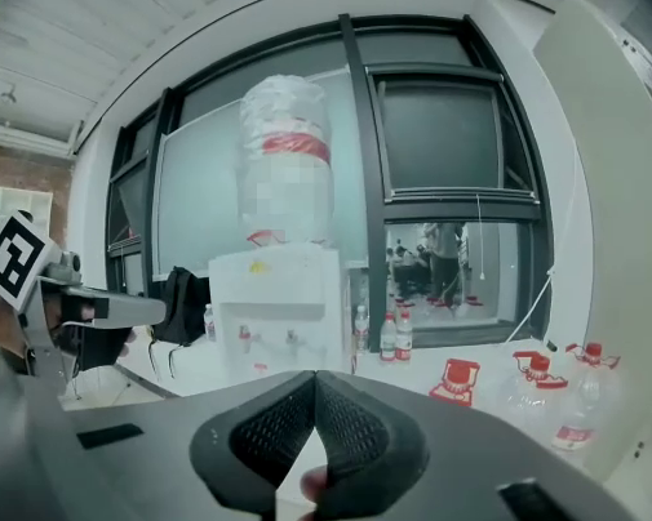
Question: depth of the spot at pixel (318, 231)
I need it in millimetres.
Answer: 461 mm

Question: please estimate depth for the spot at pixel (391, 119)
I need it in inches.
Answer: 36.4 in

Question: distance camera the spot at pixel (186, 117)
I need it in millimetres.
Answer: 1317 mm

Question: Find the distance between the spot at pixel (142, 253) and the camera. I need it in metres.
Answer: 1.217 m

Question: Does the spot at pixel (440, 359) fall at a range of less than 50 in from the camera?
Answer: Yes

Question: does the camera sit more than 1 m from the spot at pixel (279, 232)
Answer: No

